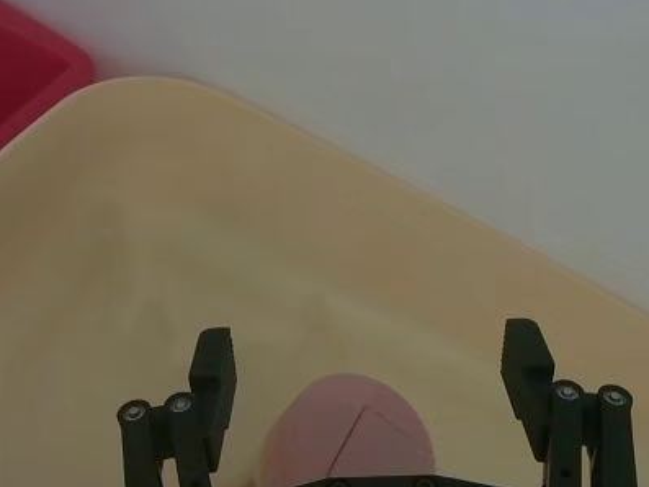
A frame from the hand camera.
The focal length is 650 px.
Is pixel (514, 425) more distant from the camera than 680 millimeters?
no
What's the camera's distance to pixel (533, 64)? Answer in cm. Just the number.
22.0
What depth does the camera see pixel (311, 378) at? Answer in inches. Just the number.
10.9
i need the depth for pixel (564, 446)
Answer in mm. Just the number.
135
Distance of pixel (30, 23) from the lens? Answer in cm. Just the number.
25.9
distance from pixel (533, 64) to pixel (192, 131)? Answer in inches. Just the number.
5.2
